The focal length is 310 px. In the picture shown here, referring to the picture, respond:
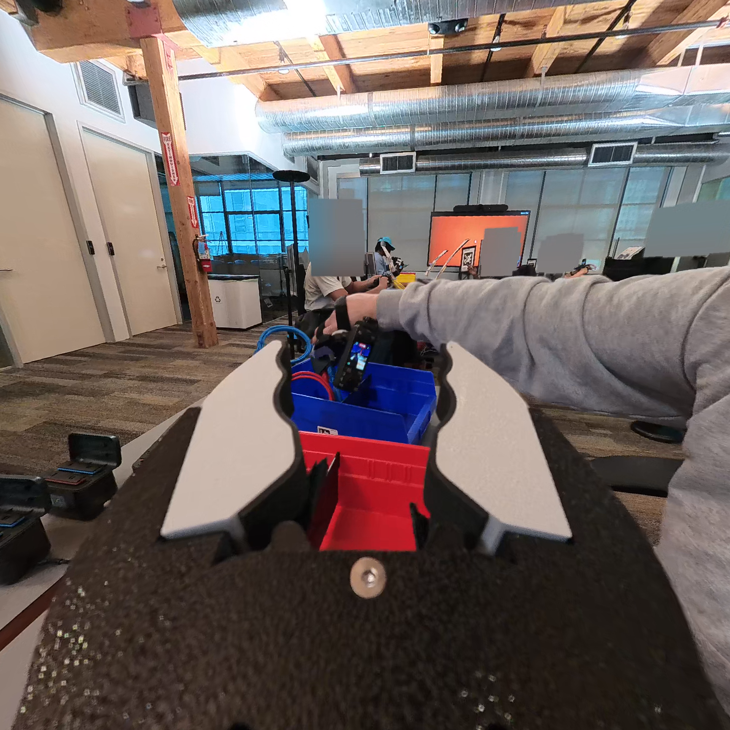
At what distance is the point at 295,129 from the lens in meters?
4.421

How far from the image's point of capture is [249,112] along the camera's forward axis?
4204mm

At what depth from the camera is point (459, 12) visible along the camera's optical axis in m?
2.044

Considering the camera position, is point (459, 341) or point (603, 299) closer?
point (603, 299)

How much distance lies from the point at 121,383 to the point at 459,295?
312.6cm

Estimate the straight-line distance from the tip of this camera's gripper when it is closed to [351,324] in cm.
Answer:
41.9

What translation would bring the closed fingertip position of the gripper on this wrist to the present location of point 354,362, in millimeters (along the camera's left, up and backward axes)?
(18, -5, -364)

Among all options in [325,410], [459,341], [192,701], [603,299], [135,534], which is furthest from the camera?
[325,410]

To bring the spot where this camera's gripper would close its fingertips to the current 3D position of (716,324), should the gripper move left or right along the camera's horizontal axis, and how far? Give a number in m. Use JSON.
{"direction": "right", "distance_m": 0.299}

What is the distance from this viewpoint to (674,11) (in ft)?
10.156

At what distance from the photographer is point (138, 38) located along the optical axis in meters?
2.741

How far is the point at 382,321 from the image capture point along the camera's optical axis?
523 millimetres

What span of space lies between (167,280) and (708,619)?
5.707 metres

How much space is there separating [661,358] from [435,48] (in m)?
4.524

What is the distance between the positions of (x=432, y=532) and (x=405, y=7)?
10.066 ft

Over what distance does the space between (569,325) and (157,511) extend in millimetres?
419

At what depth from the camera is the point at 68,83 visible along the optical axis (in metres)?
3.197

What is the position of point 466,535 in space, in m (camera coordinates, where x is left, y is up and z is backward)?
(-0.023, -0.038, -0.068)

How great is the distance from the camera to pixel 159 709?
1.47 inches

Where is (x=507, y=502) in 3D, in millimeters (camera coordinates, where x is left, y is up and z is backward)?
(-30, -29, -65)

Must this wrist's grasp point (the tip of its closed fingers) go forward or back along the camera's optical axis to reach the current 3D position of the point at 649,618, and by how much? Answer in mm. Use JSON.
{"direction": "back", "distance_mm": 95}

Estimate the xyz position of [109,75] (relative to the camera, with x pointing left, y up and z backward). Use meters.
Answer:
(2.969, 3.366, -3.556)

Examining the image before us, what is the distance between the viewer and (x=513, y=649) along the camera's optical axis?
0.042 m

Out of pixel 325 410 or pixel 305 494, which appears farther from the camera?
pixel 325 410

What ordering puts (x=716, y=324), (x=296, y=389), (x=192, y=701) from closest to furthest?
(x=192, y=701) < (x=716, y=324) < (x=296, y=389)

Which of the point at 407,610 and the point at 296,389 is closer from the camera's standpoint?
the point at 407,610
